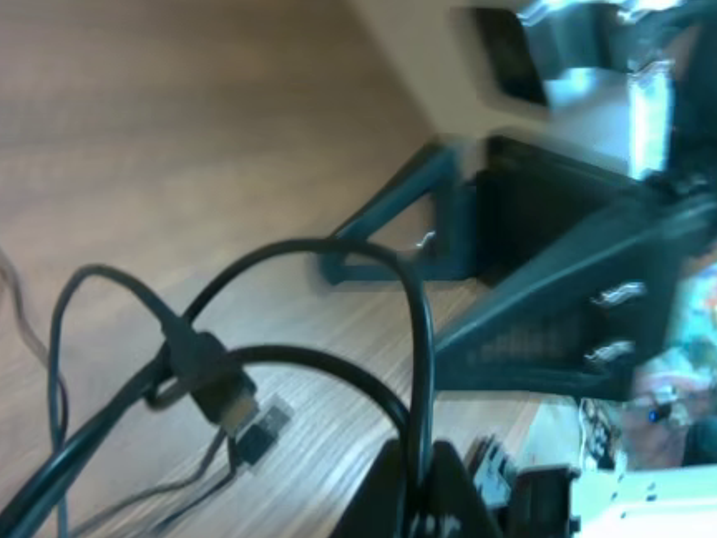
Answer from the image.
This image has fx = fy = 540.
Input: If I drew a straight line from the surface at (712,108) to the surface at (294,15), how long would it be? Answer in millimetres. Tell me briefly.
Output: Estimated: 744mm.
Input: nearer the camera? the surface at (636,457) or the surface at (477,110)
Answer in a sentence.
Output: The nearer one is the surface at (477,110).
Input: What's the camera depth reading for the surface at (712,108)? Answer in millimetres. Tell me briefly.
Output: 169mm from the camera.
